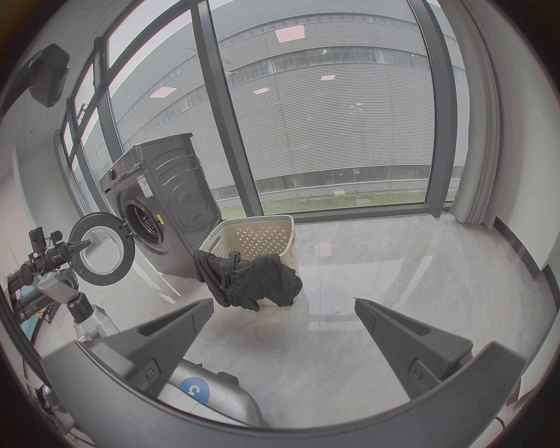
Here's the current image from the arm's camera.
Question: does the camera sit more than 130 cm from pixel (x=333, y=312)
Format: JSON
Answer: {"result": false}

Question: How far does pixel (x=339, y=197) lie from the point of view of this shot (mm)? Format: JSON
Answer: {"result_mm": 1145}

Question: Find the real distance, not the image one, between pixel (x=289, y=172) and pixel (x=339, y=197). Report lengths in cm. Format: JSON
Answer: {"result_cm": 43.8}

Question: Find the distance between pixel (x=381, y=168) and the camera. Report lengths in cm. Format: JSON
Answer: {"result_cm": 95.2}

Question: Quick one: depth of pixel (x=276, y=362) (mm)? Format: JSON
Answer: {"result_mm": 463}

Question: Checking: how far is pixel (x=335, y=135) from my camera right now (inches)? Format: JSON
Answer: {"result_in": 35.1}

